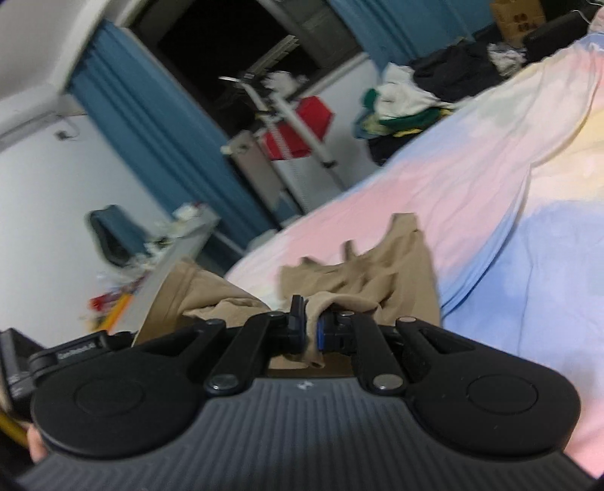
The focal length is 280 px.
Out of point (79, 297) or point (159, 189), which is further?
point (159, 189)

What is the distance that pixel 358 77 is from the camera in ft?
4.814

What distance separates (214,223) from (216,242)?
0.246m

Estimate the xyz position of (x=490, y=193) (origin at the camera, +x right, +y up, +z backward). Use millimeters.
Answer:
(281, 66, -361)

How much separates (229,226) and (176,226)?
1.344ft

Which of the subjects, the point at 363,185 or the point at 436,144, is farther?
the point at 363,185

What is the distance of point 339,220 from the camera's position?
61.2 cm

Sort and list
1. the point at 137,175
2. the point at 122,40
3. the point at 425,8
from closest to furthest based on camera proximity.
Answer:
the point at 425,8 → the point at 122,40 → the point at 137,175

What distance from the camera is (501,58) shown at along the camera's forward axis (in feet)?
2.937

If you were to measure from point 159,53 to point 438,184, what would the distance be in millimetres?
2200

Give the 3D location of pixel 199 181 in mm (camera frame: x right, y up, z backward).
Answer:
(-769, 401, -1902)

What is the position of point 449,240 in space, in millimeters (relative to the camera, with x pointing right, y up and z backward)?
(203, -5, -366)

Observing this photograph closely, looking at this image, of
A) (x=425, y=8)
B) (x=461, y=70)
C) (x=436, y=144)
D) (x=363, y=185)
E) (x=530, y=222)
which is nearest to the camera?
(x=530, y=222)

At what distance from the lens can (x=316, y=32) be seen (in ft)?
4.714

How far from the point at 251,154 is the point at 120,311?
3.234 feet

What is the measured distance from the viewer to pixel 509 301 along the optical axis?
242mm

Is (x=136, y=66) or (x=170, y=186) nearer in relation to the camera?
(x=136, y=66)

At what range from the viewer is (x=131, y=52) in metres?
1.389

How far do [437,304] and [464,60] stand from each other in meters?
1.163

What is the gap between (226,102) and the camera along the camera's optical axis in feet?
6.771

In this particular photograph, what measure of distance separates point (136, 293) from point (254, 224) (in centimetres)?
101.9

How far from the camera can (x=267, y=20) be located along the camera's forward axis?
58.41 inches

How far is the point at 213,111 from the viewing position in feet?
6.090
